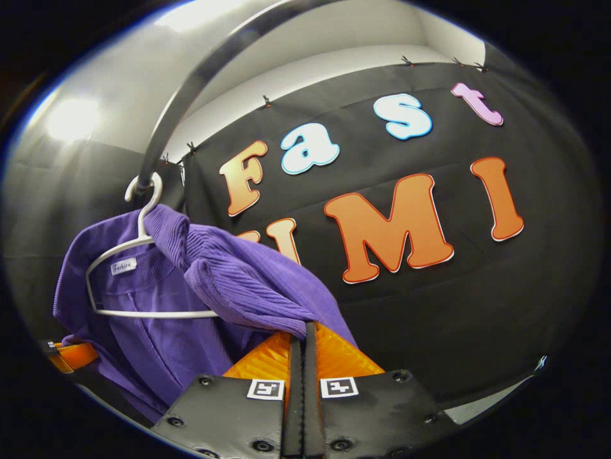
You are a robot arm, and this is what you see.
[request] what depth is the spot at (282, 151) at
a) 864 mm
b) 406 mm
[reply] a
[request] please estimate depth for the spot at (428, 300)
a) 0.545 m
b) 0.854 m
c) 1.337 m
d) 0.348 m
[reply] a
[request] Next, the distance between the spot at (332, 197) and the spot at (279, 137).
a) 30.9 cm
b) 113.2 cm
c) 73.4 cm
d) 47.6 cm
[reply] d
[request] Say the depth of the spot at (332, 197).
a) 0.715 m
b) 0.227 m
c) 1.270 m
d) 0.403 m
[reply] a
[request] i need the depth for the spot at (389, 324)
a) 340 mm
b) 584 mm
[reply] b
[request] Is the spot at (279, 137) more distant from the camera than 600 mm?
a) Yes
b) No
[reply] a
